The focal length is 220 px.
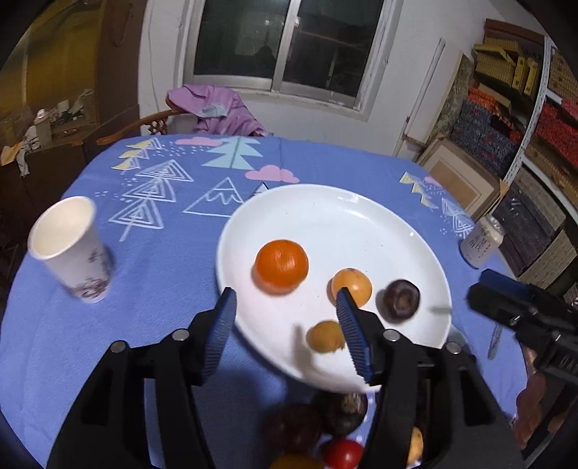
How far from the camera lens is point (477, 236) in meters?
0.288

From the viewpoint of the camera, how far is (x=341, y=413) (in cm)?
12.1

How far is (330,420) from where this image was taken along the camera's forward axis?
117 millimetres

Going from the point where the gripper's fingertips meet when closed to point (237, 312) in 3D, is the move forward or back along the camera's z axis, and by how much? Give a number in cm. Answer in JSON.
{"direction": "forward", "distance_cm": 2.1}

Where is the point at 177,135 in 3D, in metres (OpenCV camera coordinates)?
(-0.240, -0.226, 0.413)

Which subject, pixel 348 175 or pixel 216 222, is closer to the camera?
pixel 216 222

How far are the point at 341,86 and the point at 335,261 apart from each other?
1368 mm

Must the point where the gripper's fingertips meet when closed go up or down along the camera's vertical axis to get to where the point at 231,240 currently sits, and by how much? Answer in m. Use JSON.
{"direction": "up", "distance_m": 0.032}

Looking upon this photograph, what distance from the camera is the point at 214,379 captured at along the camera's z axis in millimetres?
141

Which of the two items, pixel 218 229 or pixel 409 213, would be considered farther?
pixel 409 213

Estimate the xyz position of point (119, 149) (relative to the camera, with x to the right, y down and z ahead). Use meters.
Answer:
(-0.350, -0.185, 0.343)

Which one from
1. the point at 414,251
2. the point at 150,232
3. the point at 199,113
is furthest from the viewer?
the point at 199,113

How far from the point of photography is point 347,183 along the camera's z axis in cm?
38.8

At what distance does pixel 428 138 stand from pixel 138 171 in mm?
1693

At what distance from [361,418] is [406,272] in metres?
0.188

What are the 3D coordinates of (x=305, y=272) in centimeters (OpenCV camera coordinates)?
(1.7, 3.0, 19.0)

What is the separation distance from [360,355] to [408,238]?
24.6cm

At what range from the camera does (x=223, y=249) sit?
19.1cm

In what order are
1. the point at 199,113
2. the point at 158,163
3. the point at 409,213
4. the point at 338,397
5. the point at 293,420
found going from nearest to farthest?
1. the point at 293,420
2. the point at 338,397
3. the point at 158,163
4. the point at 409,213
5. the point at 199,113

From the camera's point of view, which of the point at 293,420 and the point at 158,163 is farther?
the point at 158,163

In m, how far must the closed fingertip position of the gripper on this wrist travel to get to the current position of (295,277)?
0.054

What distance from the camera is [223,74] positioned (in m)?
1.031

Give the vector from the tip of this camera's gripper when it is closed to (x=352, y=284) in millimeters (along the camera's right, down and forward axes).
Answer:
(60, 7, 59)

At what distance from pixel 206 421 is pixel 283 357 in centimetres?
8.1

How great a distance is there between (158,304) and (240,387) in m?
0.103

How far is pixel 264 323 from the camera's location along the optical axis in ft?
0.561

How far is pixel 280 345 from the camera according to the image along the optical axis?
0.512ft
